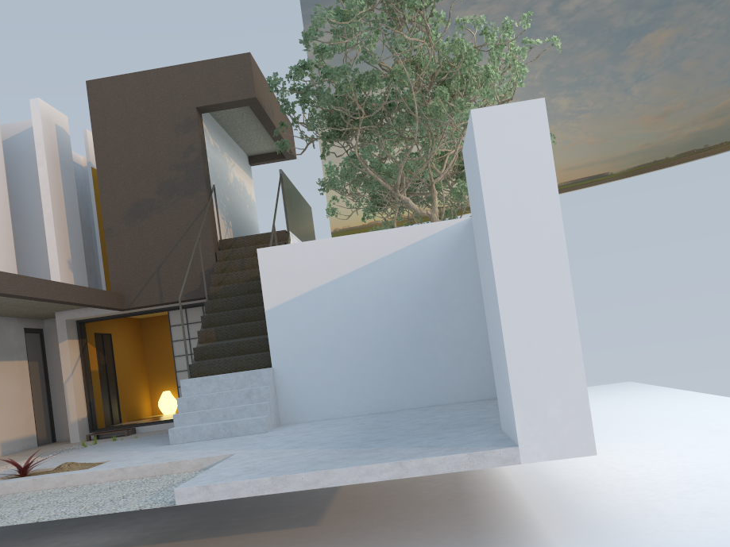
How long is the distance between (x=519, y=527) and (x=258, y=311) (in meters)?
5.40

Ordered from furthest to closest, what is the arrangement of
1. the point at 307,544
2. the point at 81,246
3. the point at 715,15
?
the point at 715,15 > the point at 81,246 > the point at 307,544

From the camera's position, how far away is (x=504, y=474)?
7461mm

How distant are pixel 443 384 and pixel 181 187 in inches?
216

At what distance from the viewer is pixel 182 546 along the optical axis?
20.0 feet

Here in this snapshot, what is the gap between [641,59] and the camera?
20201 millimetres

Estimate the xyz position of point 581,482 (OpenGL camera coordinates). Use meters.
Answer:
(2.07, -2.00, -6.59)

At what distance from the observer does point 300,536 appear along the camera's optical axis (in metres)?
5.91

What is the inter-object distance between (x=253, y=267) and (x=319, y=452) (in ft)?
18.7

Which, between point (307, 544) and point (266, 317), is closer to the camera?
point (307, 544)

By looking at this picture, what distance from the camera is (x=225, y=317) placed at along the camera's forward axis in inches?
385

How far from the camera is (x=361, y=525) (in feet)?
19.8

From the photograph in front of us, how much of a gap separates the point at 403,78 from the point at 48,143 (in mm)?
6324

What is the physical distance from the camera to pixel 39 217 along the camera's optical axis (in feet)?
41.4

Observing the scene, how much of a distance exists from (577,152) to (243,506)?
16670mm

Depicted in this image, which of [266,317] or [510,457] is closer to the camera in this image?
[510,457]

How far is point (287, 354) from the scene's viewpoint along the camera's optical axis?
8732mm

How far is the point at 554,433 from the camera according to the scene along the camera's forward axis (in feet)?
14.7

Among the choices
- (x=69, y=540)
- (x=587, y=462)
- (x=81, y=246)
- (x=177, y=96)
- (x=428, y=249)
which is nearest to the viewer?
(x=69, y=540)

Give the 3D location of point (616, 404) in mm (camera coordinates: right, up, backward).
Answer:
(4532, -2365, -12546)

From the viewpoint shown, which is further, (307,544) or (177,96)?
(177,96)

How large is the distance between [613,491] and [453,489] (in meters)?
1.63

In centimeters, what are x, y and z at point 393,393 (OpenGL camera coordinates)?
(35, -148, -858)
